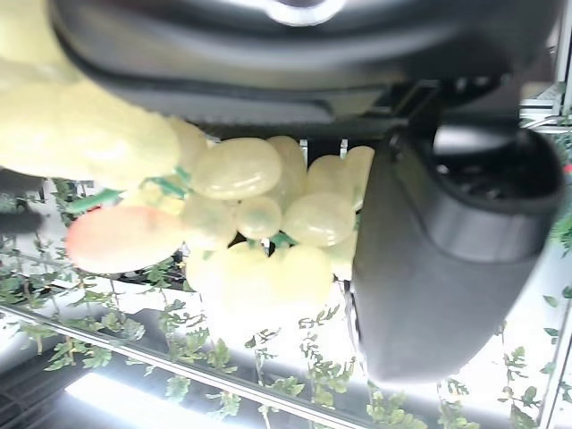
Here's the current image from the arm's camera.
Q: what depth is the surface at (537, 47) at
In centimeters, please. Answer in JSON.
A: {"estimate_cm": 4.5}
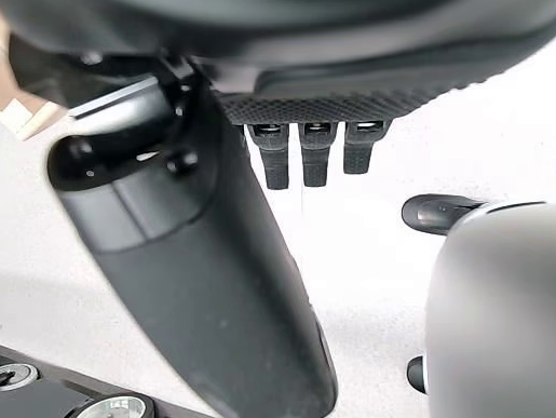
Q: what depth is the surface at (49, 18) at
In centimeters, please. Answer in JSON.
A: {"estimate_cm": 4.8}
